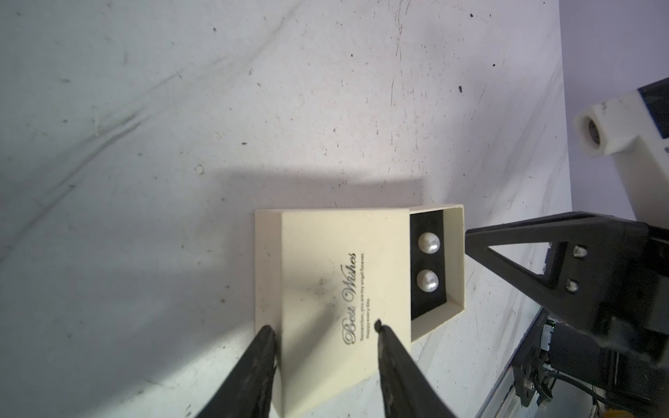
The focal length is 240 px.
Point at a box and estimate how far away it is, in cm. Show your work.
Location: (338, 260)
Edge pixels: (357, 209), (362, 379)
Size in pixels = √((362 - 357)² + (379 - 209)²) = 170 px
Actual size ≈ 7.8 cm
Depth = focal length × actual size / size in pixels = 240 × 7.8 / 170 = 11.0 cm
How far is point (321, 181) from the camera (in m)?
0.141
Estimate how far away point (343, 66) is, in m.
0.150
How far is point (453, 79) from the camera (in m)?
0.223
